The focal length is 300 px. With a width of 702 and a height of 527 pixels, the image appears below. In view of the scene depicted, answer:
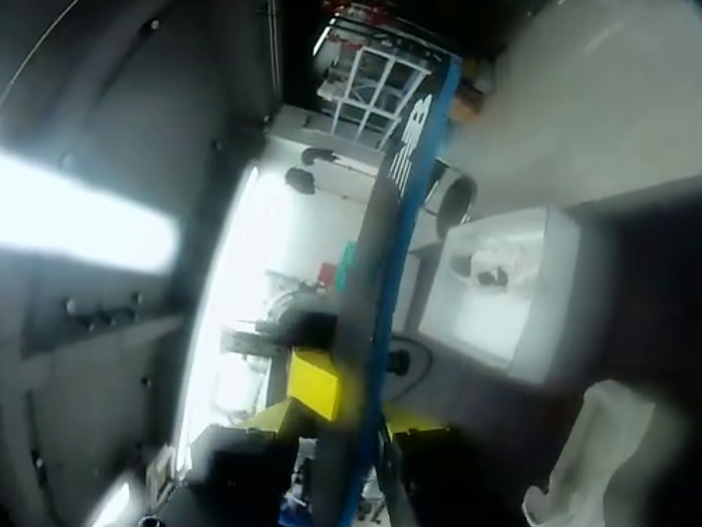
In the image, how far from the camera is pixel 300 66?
4139mm

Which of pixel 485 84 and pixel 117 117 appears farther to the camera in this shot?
pixel 485 84

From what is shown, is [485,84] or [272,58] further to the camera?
[272,58]

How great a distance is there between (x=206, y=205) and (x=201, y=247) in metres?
0.70

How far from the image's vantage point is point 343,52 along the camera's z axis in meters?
3.45

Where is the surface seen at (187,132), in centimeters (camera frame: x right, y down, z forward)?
(-210.2, -177.4, 318.1)

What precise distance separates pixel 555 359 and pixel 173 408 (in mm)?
5784

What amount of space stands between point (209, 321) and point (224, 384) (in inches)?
110.96

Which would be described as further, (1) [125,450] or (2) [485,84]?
(1) [125,450]

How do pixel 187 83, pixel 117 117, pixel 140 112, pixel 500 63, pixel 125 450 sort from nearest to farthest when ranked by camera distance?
1. pixel 117 117
2. pixel 140 112
3. pixel 500 63
4. pixel 187 83
5. pixel 125 450

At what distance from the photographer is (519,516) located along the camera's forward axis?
282mm

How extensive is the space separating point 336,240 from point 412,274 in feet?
11.57

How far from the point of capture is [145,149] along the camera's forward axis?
8.076ft

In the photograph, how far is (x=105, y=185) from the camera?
2.03m

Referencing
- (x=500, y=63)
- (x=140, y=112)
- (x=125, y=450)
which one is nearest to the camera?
(x=140, y=112)

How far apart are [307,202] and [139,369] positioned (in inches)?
153.89

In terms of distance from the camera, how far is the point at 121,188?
230.4 cm

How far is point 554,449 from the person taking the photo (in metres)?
0.31

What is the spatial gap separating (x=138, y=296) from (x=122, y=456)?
110.99 inches

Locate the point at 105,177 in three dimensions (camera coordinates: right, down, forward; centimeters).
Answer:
(-227.2, -88.7, 198.9)

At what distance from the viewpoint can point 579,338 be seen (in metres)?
0.36

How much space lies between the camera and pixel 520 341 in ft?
1.26

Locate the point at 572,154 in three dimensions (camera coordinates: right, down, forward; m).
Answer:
(1.282, -0.664, 1.280)
